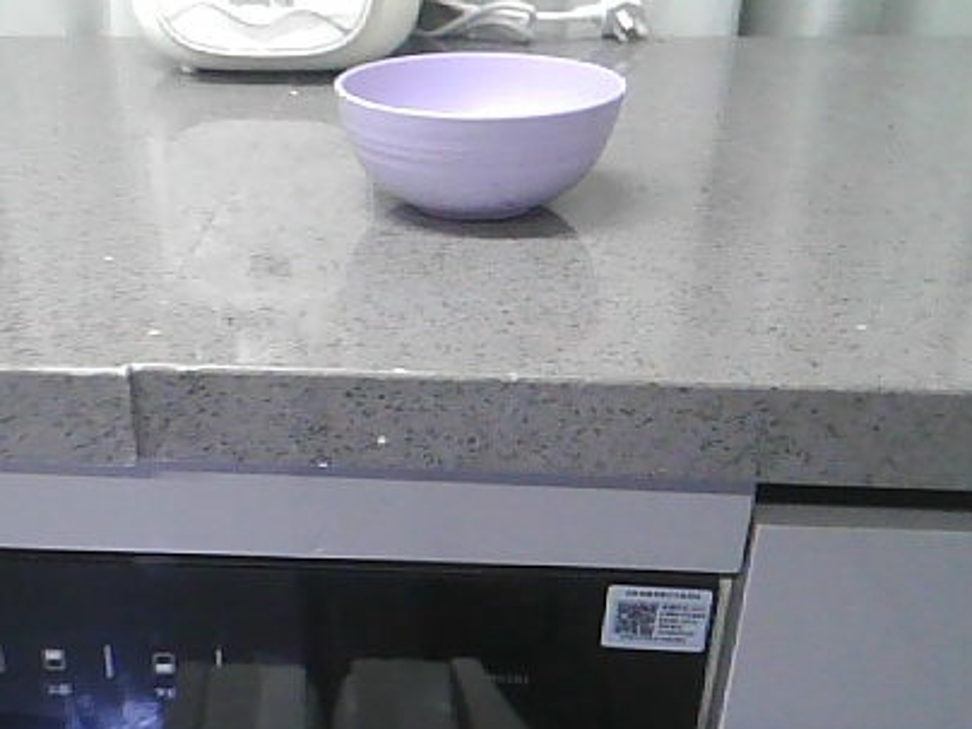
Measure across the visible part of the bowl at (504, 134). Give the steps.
Physical size ≈ 11.5 cm
Opposite edges: (350, 134), (607, 134)
Size in the image = 607 - 350 = 257 px
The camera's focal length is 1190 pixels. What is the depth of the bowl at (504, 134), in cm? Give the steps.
Distance from the camera = focal length × physical size / size in the image = 1190 × 11.5 / 257 = 53.2 cm
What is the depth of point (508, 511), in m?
0.46
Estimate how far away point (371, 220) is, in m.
0.57
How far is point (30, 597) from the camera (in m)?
0.50
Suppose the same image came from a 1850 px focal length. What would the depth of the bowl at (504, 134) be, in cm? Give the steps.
Distance from the camera = focal length × physical size / size in the image = 1850 × 11.5 / 257 = 82.8 cm
